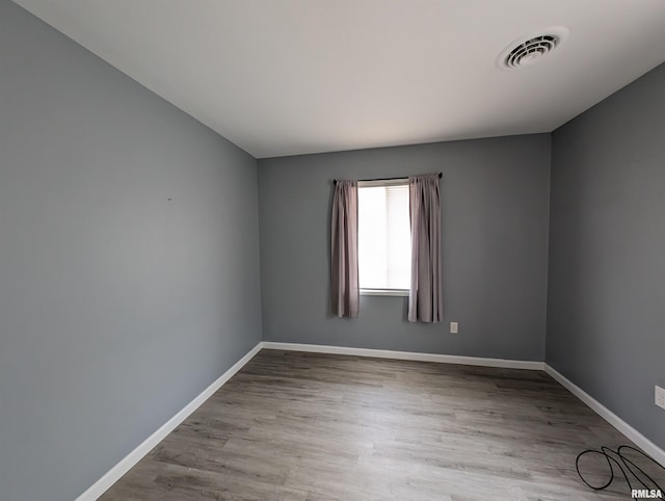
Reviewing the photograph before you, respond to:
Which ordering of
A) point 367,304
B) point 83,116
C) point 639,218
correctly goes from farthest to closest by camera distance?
point 367,304 > point 639,218 > point 83,116

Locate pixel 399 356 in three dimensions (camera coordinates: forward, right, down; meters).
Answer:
(3.00, 0.79, 1.24)

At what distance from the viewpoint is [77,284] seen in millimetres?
1344

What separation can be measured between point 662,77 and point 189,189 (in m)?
3.28

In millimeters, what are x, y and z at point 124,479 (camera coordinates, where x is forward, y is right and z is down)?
(1519, -1238, 1361)

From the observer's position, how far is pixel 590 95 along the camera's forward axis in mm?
1898

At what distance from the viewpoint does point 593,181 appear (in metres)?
2.06

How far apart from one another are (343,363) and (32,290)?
2.57 metres

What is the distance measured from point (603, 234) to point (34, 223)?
11.6 feet

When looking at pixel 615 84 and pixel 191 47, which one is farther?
pixel 615 84

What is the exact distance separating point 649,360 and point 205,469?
9.46 feet

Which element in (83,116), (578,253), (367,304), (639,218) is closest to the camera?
(83,116)

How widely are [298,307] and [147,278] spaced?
1.80 metres

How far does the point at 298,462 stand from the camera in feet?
5.31

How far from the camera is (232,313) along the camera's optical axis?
2.74 metres

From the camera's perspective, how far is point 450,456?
1.64 metres

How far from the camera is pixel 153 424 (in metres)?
1.79

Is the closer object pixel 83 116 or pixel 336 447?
pixel 83 116

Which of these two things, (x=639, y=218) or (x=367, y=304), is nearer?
(x=639, y=218)

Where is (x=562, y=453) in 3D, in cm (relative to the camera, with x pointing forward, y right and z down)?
(166, 149, 132)

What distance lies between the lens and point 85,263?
4.54 feet

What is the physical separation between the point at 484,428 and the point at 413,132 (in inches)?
102

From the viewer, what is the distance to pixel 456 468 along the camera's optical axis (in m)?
1.56
